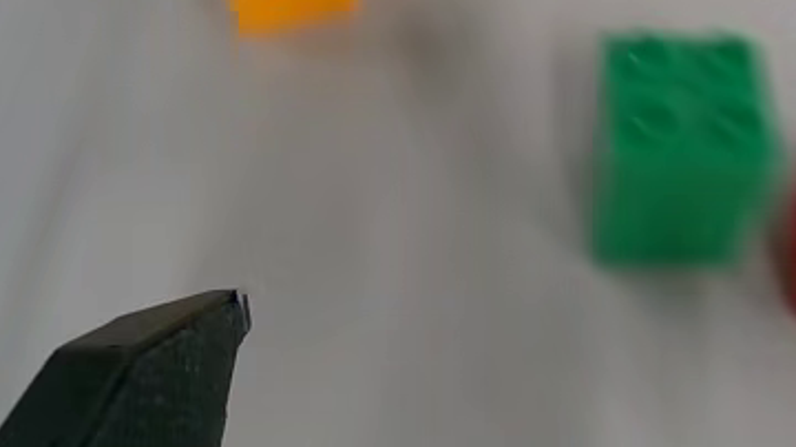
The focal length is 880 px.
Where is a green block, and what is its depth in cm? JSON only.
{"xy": [682, 142], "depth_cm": 16.5}
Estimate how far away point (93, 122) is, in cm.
20.9
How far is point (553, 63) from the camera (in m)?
0.22
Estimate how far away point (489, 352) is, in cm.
17.6
